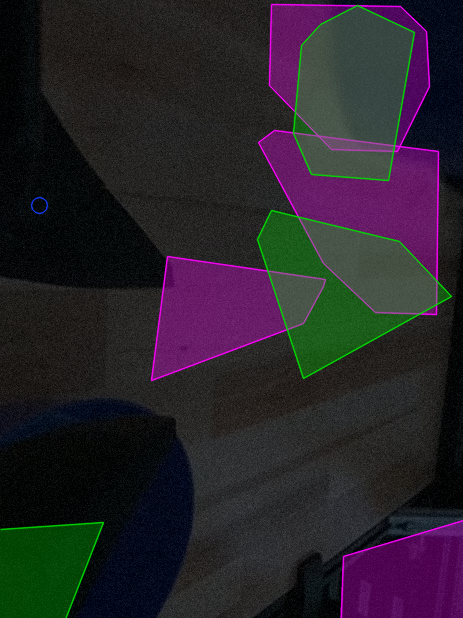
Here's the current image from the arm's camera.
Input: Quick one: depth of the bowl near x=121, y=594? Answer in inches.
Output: 9.5
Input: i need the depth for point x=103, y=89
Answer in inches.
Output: 9.4
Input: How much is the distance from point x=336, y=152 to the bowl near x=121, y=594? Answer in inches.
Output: 11.8
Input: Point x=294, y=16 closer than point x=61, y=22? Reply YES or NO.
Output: NO
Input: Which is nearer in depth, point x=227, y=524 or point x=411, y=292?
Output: point x=227, y=524
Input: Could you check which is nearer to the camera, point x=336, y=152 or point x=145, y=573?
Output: point x=145, y=573
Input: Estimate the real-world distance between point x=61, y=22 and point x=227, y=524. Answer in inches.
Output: 11.3
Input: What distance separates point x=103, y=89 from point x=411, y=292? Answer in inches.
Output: 14.0
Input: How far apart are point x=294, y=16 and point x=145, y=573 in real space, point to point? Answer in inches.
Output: 12.4
